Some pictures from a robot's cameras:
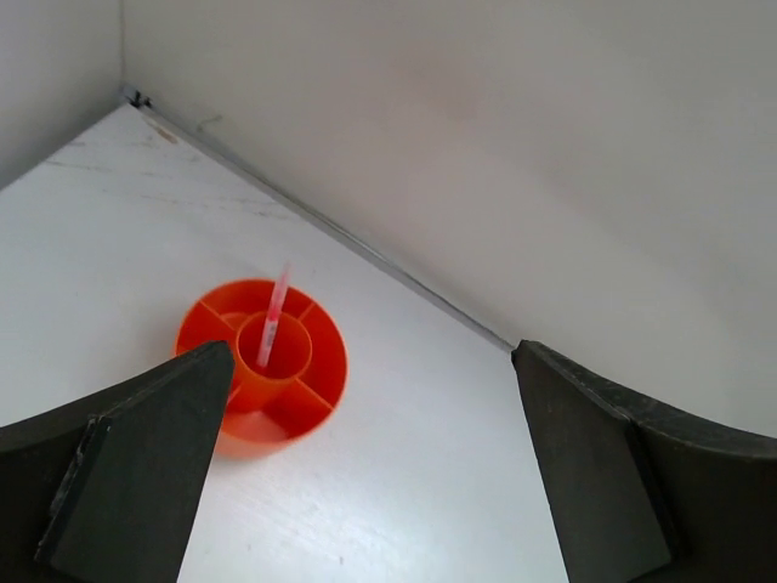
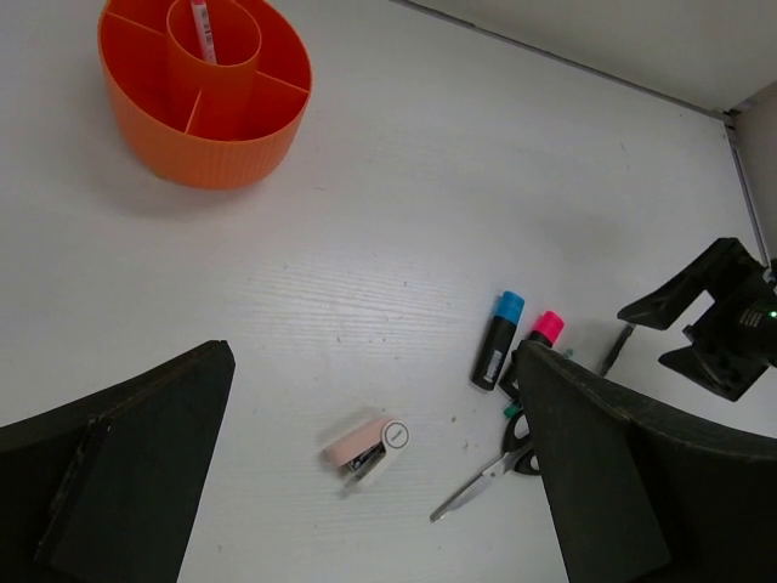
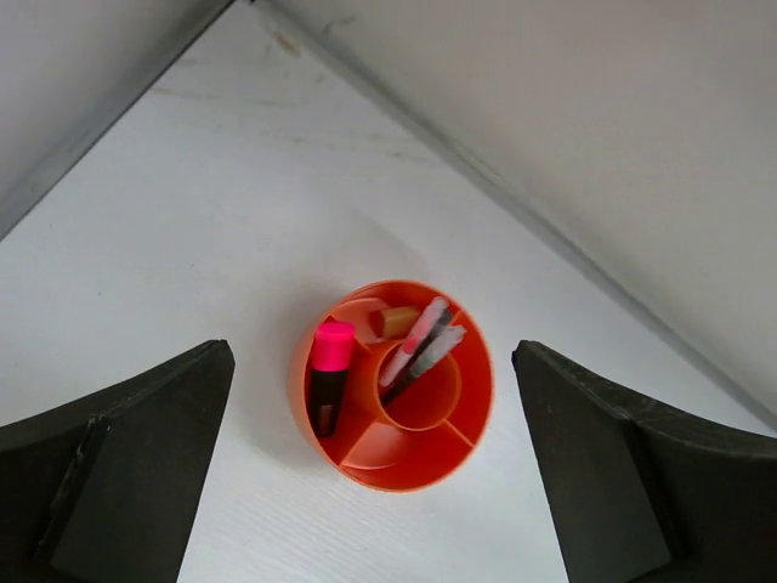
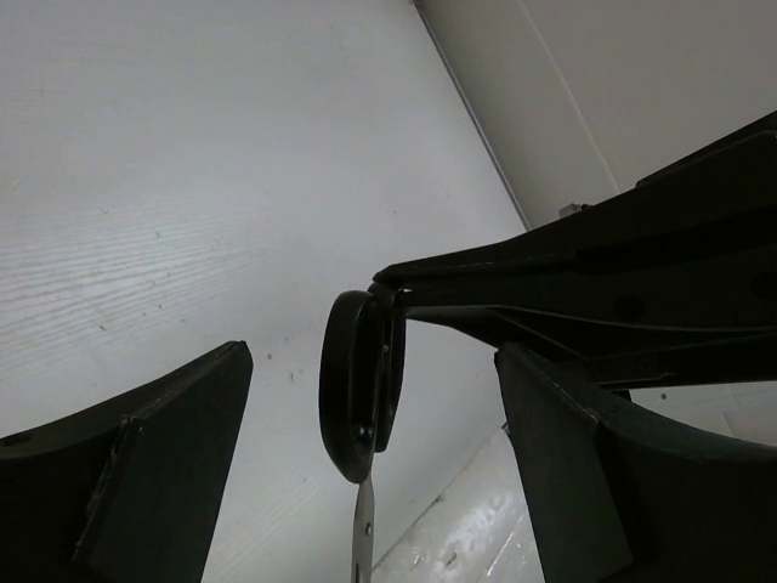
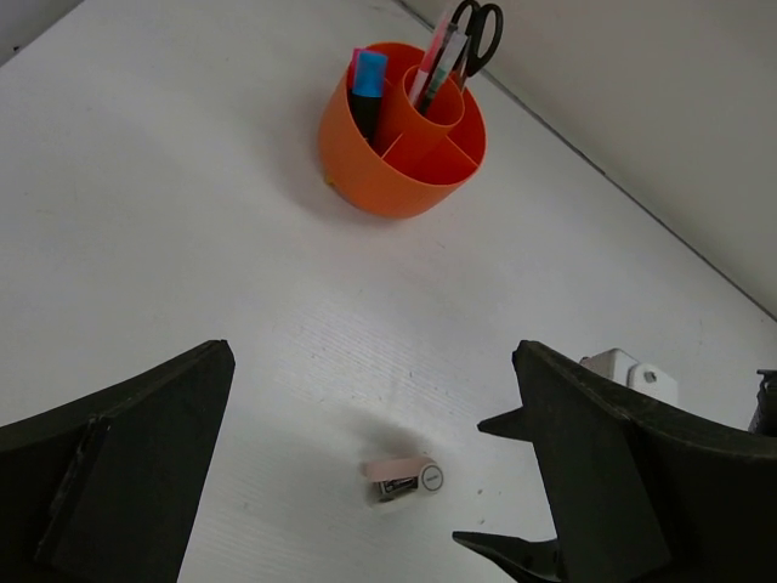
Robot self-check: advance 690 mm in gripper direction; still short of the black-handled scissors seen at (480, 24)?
no

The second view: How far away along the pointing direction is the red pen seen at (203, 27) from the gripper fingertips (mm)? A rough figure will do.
279 mm

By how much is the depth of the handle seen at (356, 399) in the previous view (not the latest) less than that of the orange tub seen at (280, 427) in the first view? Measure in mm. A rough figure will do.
316 mm

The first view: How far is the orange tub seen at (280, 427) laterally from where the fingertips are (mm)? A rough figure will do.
left: 100 mm

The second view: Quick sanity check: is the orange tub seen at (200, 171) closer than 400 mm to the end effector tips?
yes

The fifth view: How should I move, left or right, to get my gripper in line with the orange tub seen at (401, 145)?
right

